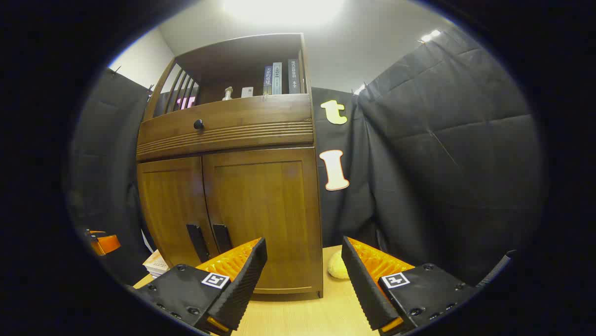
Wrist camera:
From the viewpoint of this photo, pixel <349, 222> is 1058 mm away.
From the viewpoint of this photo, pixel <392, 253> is 817 mm away.
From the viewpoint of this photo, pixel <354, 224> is 1058 mm away.
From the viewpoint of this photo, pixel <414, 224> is 743 mm away.
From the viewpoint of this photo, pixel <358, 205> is 1092 mm away.
